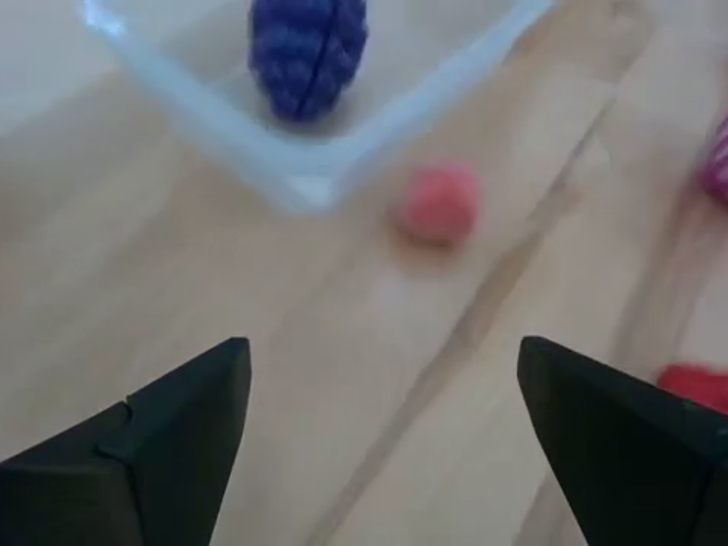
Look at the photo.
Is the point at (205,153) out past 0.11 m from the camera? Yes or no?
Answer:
yes
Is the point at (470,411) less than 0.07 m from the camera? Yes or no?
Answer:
no
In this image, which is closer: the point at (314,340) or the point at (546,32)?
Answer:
the point at (314,340)
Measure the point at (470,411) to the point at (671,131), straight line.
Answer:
0.185 m
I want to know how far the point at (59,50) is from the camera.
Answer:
0.216 m
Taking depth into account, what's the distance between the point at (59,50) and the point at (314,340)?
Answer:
0.181 m
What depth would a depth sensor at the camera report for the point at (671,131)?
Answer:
0.245 m
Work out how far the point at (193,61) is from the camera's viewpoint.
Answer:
0.223 m
